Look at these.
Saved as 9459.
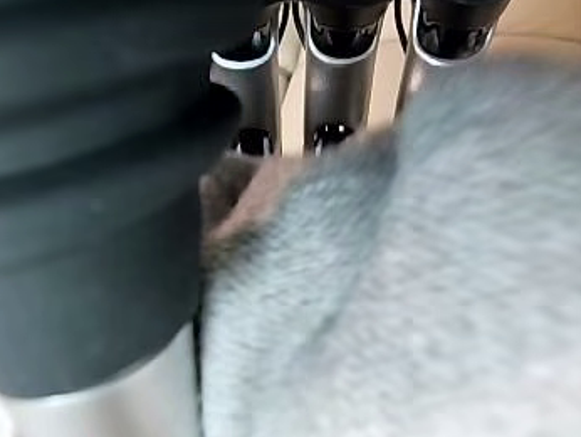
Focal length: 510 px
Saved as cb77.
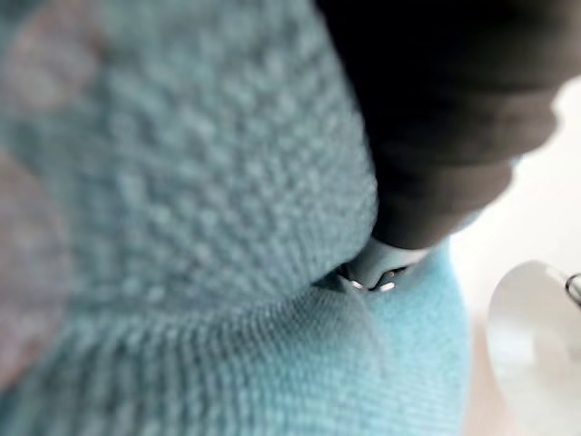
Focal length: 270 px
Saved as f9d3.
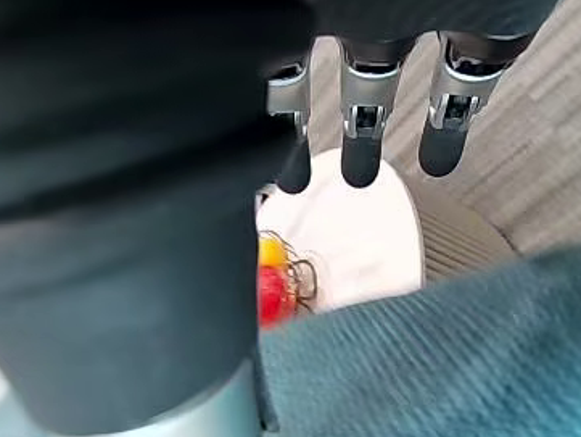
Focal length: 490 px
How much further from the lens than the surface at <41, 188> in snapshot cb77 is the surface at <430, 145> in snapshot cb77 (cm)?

2.1 cm

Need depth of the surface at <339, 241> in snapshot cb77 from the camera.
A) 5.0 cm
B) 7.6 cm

B

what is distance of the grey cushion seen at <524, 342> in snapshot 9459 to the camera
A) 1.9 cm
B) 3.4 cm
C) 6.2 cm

C

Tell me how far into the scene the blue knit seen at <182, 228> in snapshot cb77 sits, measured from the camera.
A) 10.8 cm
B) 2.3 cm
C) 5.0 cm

C

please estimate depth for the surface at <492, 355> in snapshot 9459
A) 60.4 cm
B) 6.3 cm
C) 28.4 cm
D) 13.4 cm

B

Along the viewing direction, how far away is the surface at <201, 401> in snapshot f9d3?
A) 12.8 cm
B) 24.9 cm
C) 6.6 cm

C

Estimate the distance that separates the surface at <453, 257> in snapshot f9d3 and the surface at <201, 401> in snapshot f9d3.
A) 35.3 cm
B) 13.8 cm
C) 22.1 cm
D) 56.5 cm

D

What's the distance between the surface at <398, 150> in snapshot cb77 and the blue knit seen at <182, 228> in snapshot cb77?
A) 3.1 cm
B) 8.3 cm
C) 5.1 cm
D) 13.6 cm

C

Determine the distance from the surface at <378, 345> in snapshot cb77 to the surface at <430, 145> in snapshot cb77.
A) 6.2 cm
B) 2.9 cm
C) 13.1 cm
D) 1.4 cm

A

